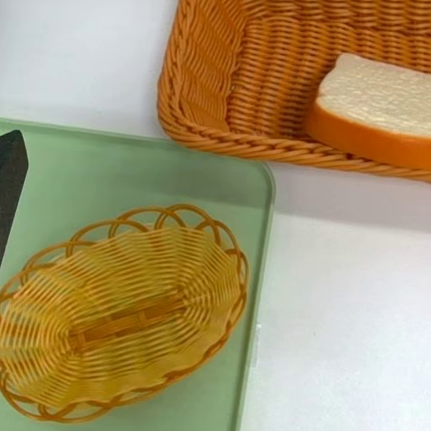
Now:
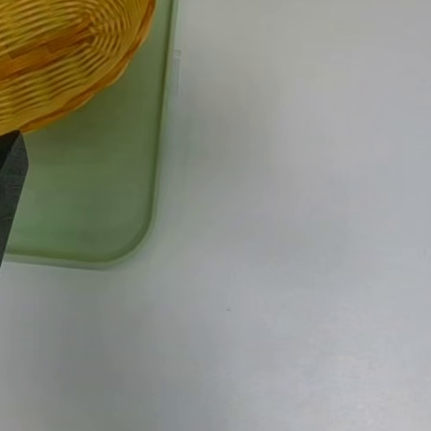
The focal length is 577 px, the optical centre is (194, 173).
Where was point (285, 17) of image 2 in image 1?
[356, 302]
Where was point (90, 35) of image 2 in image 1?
[183, 306]
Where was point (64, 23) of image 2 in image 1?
[161, 292]
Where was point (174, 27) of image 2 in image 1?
[256, 302]
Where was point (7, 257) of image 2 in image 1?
out of view
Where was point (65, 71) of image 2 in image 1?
[158, 337]
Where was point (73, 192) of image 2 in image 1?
out of view
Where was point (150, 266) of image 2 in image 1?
out of view
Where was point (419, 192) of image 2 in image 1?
out of view
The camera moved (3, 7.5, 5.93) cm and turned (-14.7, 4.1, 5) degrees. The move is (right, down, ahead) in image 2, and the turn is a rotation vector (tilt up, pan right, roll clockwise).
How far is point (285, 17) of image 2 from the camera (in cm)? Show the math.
In image 1: (356, 302)
Lens distortion: small
With the camera's turn undone = (356, 302) rotated by (14.7, -4.1, -5) degrees = (313, 139)
Parallax in y = 139 − 17 = 122 px
Pixels from centre = 139 − 173 = -34 px
Depth = (focal length × move down − pixels from centre × move ahead) / parallax = (577 × 7.5 − (-34) × 5.93) / 122 = (4327.5 − (-201.62)) / 122 = 4529.12 / 122 = 37.1 cm
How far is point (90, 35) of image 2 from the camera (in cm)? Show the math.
In image 1: (183, 306)
Lens distortion: small
With the camera's turn undone = (183, 306) rotated by (14.7, -4.1, -5) degrees = (147, 158)
Parallax in y = 158 − 35 = 123 px
Pixels from centre = 158 − 173 = -15 px
Depth = (focal length × move down − pixels from centre × move ahead) / parallax = (577 × 7.5 − (-15) × 5.93) / 123 = (4327.5 − (-88.95)) / 123 = 4416.45 / 123 = 35.9 cm
